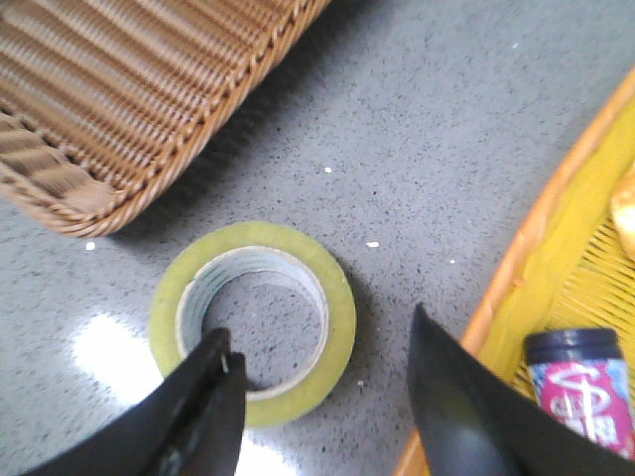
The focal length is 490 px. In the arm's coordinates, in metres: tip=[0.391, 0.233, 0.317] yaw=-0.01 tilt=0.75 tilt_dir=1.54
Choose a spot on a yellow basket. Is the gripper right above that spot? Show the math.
Yellow basket: at (566, 275)
Spot straight below the gripper: (322, 396)
Gap right in the picture ~ 0.149 m
Gap up in the picture ~ 0.068 m
Picture right, in the arm's axes = (cos(yaw), sin(yaw)) = (cos(-0.01), sin(-0.01)) = (1.000, -0.010)
Picture up, in the arm's axes = (-sin(yaw), cos(yaw)) = (0.010, 1.000)
Move = gap right * picture right + gap up * picture up = 0.149 * (1.000, -0.010) + 0.068 * (0.010, 1.000) = (0.150, 0.067) m
Goal = tip + move = (0.391, 0.233) + (0.150, 0.067) = (0.541, 0.300) m
Distance to move = sqrt(0.150**2 + 0.067**2) = 0.164 m
Lined up (within 0.02 m)? 0.164 >= 0.02, so no
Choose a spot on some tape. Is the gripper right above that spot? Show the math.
Tape: at (252, 247)
Spot straight below the gripper: (322, 396)
Gap right in the picture ~ -0.037 m
Gap up in the picture ~ 0.080 m
Picture right, in the arm's axes = (cos(yaw), sin(yaw)) = (cos(-0.01), sin(-0.01)) = (1.000, -0.010)
Picture up, in the arm's axes = (-sin(yaw), cos(yaw)) = (0.010, 1.000)
Move = gap right * picture right + gap up * picture up = -0.037 * (1.000, -0.010) + 0.080 * (0.010, 1.000) = (-0.036, 0.080) m
Goal = tip + move = (0.391, 0.233) + (-0.036, 0.080) = (0.355, 0.313) m
Distance to move = sqrt((-0.036)**2 + 0.080**2) = 0.088 m
Lined up (within 0.02 m)? 0.088 >= 0.02, so no
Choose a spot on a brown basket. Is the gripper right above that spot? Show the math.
Brown basket: at (117, 88)
Spot straight below the gripper: (322, 396)
Gap right in the picture ~ -0.137 m
Gap up in the picture ~ 0.206 m
Picture right, in the arm's axes = (cos(yaw), sin(yaw)) = (cos(-0.01), sin(-0.01)) = (1.000, -0.010)
Picture up, in the arm's axes = (-sin(yaw), cos(yaw)) = (0.010, 1.000)
Move = gap right * picture right + gap up * picture up = -0.137 * (1.000, -0.010) + 0.206 * (0.010, 1.000) = (-0.135, 0.207) m
Goal = tip + move = (0.391, 0.233) + (-0.135, 0.207) = (0.256, 0.440) m
Distance to move = sqrt((-0.135)**2 + 0.207**2) = 0.247 m
Lined up (within 0.02 m)? 0.247 >= 0.02, so no
